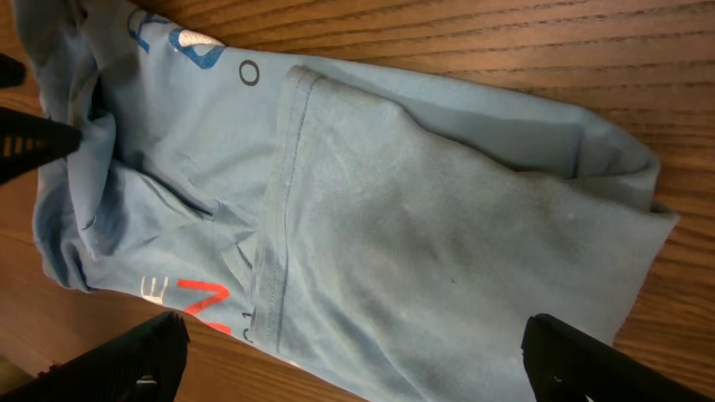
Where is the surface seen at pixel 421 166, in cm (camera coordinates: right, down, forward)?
(3.3, -1.6, 17.8)

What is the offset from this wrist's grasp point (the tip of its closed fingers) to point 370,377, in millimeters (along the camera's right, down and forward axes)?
(10, 72, 121)

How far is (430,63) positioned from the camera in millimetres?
174

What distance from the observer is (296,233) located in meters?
0.216

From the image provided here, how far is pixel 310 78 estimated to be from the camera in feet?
0.642

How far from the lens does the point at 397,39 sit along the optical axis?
0.582 ft

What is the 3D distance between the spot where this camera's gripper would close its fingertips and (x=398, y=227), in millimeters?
98

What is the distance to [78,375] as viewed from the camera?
2.39 inches

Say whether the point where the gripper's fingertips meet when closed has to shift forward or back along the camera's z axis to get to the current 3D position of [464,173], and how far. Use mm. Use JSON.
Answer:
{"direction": "forward", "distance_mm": 74}

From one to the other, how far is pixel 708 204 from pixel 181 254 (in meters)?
0.307

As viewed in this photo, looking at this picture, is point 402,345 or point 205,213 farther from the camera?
point 205,213

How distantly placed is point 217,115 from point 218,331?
0.184 meters

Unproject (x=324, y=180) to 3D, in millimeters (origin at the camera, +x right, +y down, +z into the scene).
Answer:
(-16, -11, 201)

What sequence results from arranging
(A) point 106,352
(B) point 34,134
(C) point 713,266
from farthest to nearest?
(B) point 34,134, (C) point 713,266, (A) point 106,352

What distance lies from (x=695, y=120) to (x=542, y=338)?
117 mm

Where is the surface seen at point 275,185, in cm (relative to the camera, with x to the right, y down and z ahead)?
(-4.7, -0.8, 21.7)

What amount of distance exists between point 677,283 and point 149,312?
0.396m

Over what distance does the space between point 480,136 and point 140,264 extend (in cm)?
29.3

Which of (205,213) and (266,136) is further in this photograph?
(205,213)

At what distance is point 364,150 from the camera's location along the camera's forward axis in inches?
7.46

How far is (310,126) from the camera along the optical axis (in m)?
0.198

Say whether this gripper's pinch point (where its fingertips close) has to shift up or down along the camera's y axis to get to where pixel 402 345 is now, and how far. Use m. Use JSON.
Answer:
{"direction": "down", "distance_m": 0.045}

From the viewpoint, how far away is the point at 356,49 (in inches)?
7.41

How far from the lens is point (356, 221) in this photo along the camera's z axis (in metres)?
0.197

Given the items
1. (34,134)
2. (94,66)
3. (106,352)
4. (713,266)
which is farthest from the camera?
(94,66)

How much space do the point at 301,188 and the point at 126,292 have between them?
0.239 metres

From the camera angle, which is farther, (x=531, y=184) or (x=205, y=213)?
(x=205, y=213)
